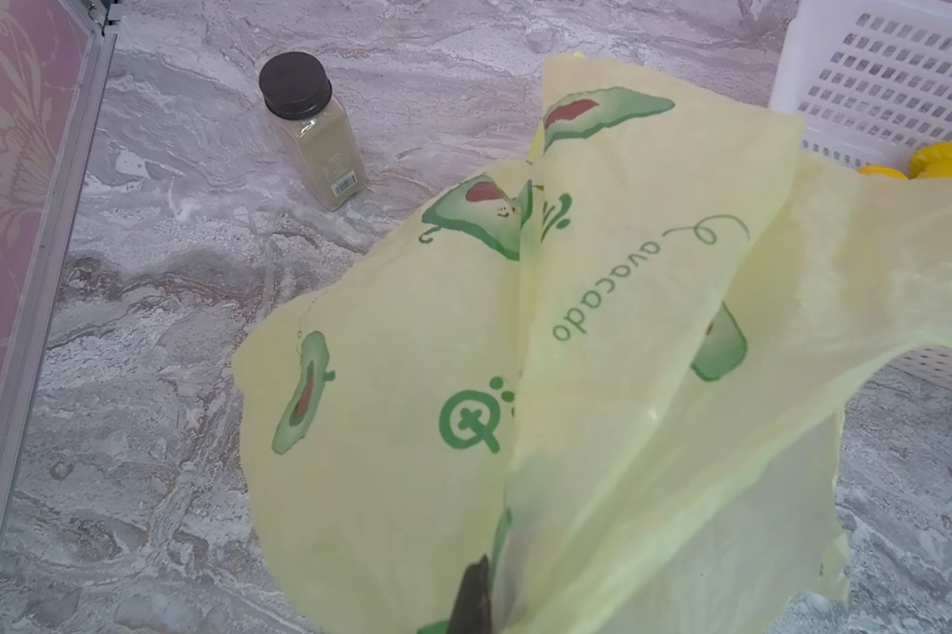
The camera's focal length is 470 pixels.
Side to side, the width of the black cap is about 0.04 m.
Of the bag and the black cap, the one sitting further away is the black cap.
